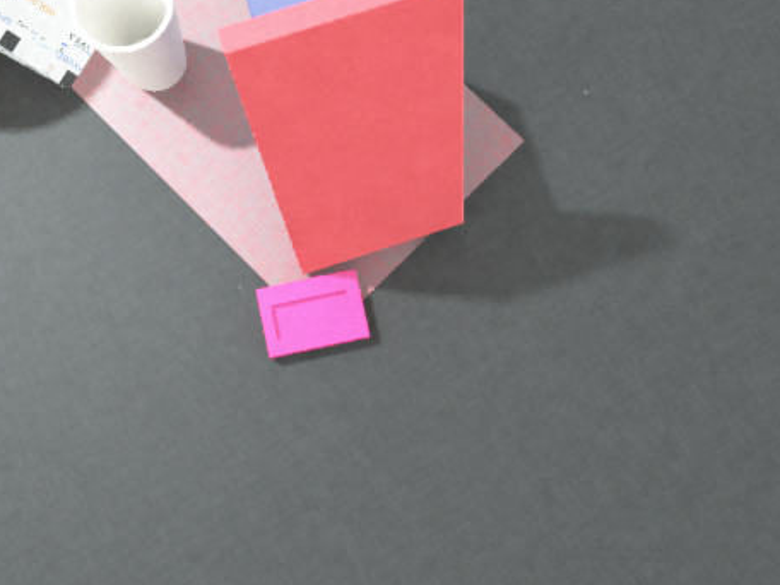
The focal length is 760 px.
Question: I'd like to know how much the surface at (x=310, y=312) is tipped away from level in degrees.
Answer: 0

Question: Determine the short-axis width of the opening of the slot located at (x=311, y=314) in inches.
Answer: 1.0

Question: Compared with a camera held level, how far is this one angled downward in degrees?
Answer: 81

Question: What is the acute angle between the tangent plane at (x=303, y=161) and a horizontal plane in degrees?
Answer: 67

